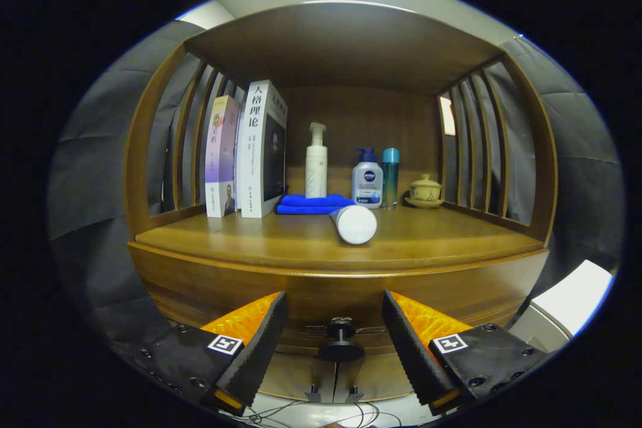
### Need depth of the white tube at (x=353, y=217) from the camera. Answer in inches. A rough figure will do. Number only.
7

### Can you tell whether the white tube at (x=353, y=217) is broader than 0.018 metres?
Yes

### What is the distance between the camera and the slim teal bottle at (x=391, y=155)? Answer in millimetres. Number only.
373

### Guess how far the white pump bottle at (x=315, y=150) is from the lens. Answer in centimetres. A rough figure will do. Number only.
36

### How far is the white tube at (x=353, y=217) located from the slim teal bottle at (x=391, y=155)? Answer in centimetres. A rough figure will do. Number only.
26

